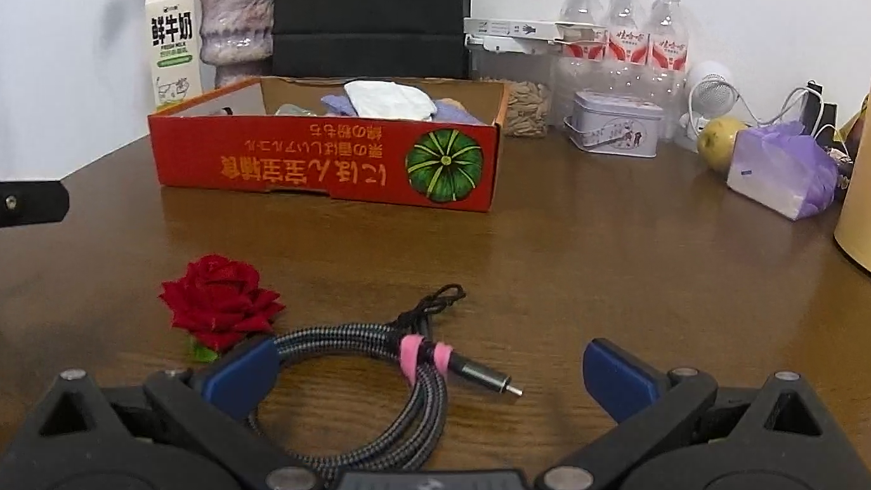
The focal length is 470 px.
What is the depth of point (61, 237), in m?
0.314
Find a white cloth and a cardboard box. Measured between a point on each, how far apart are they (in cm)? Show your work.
White cloth: pixel (375, 99), depth ≈ 42.2 cm
Cardboard box: pixel (217, 140), depth ≈ 37.8 cm
Gap across the image ≈ 14.3 cm
Depth gap = 42.2 − 37.8 = 4.4 cm
Straight-line distance = √(gap across the image² + depth gap²) = √(14.3² + 4.4²) = 15.0 cm
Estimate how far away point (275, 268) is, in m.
0.287
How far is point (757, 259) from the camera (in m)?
0.311
